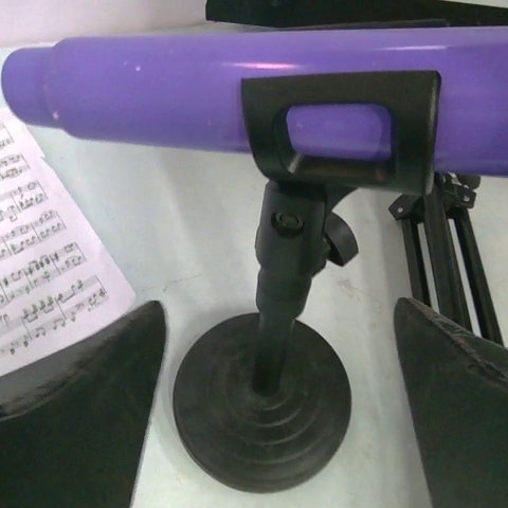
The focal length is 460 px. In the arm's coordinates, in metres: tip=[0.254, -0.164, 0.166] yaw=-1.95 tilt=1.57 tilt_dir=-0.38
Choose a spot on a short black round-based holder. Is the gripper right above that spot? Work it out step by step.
Short black round-based holder: pixel (261, 386)
Going straight down, the gripper lands at: (262, 446)
Offset right in the picture ≈ -0.001 m
Offset up in the picture ≈ 0.030 m
Picture right, in the arm's axes = (cos(yaw), sin(yaw)) = (cos(-1.95), sin(-1.95)) = (-0.370, -0.929)
Picture up, in the arm's axes = (-sin(yaw), cos(yaw)) = (0.929, -0.370)
Move = offset right × picture right + offset up × picture up = -0.001 × (-0.370, -0.929) + 0.030 × (0.929, -0.370) = (0.028, -0.010) m
Target = tip + move = (0.254, -0.164) + (0.028, -0.010) = (0.282, -0.174) m
Distance to move = √(0.028² + (-0.010)²) = 0.030 m
Lined up (within 0.02 m)? 0.030 ≥ 0.02, so no
